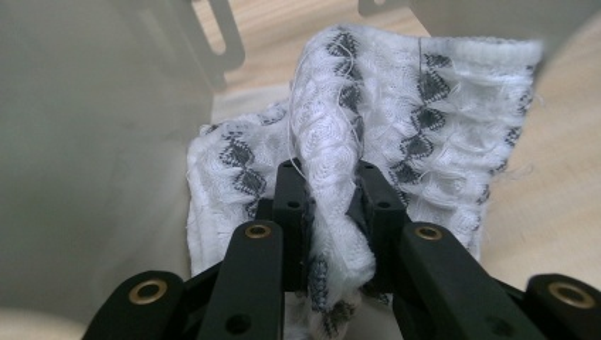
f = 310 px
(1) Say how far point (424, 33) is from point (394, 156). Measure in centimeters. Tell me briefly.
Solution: Somewhere around 8.5 cm.
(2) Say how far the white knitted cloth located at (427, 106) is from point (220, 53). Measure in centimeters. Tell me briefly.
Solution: Somewhere around 11.9 cm.
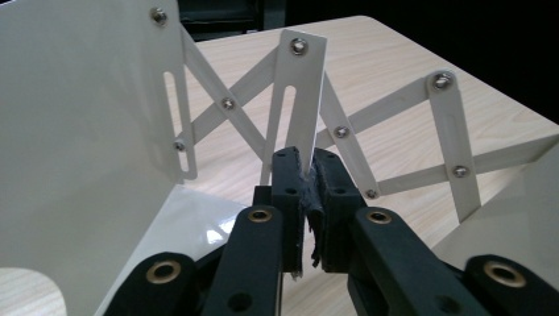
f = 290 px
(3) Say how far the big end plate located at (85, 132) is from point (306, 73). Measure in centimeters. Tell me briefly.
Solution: Somewhere around 10.8 cm.
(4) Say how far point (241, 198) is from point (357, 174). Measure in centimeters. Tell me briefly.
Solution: Somewhere around 11.5 cm.
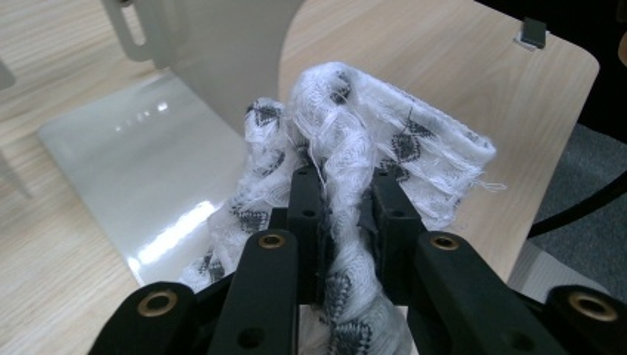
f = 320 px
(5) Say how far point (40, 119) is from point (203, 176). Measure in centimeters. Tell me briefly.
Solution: Somewhere around 10.4 cm.
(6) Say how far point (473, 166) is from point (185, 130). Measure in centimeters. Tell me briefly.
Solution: Somewhere around 15.5 cm.
